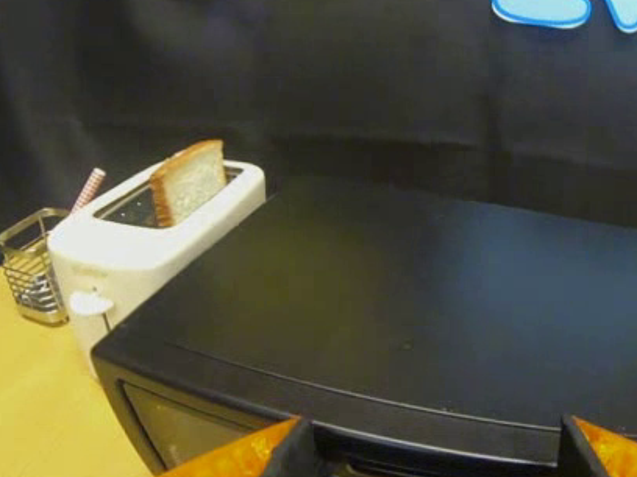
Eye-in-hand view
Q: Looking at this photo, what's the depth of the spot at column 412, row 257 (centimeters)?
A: Somewhere near 26.0 cm.
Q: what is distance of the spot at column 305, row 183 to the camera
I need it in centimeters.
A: It's 35.6 cm away.
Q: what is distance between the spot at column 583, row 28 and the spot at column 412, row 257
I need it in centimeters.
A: They're about 42.7 cm apart.
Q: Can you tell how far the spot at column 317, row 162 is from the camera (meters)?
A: Estimated at 0.645 m.
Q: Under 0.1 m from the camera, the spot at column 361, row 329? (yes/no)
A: No
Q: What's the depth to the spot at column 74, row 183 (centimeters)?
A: The camera is 78.4 cm from the spot at column 74, row 183.
